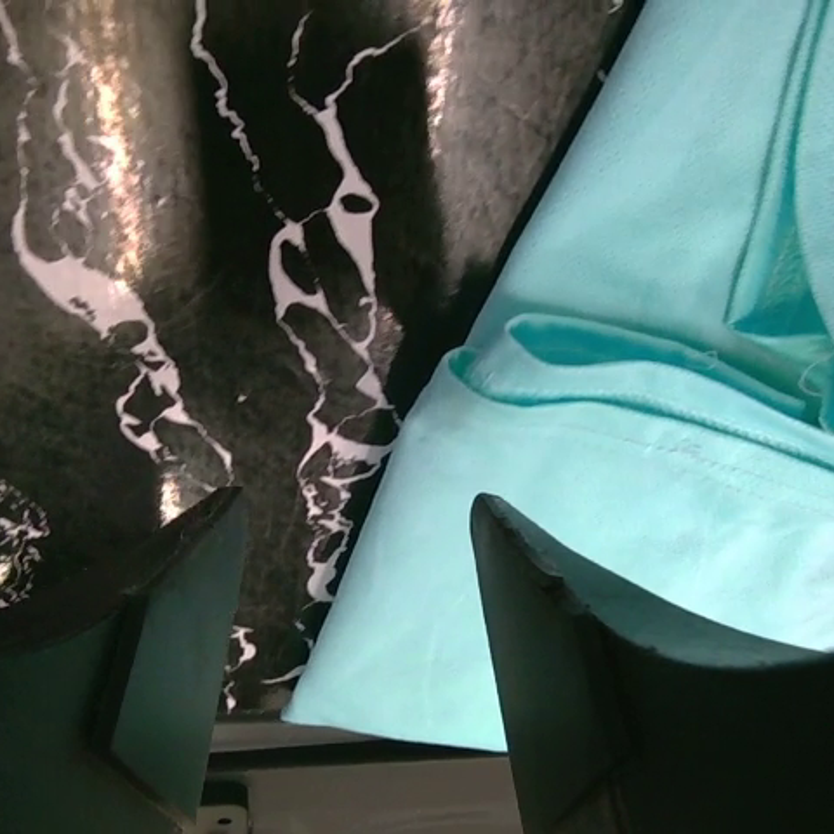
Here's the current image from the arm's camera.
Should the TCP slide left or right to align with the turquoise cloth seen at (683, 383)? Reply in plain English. The answer is right.
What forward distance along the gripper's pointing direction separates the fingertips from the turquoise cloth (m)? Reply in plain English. 0.032 m.
